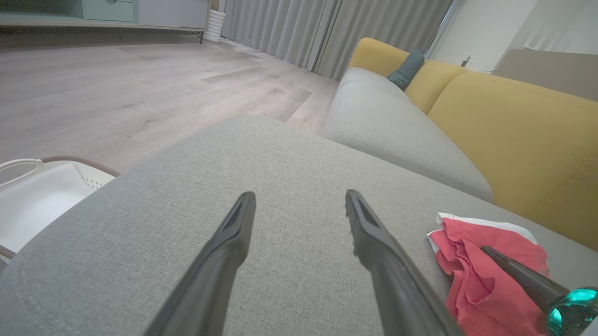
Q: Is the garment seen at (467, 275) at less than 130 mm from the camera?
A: nope
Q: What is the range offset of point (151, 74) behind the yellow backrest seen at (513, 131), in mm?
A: approx. 708 mm
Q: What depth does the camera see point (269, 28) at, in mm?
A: approx. 3490 mm
